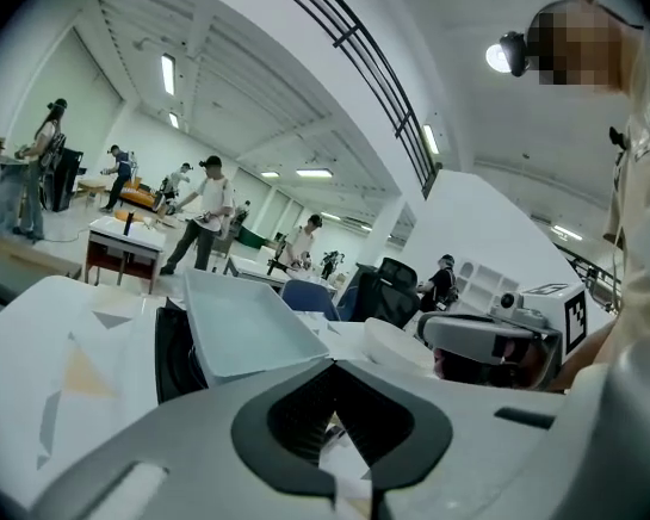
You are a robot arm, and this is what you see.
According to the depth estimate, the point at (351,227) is 5.1 meters from the camera.
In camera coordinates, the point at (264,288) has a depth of 0.3 meters.
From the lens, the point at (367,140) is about 1.9 meters away.
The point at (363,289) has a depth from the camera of 1.3 meters.
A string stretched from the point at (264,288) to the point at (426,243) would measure 3.4 meters.
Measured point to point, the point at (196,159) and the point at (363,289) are 5.7 meters apart.
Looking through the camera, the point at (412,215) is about 3.3 meters away.
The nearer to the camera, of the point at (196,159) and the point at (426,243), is the point at (426,243).
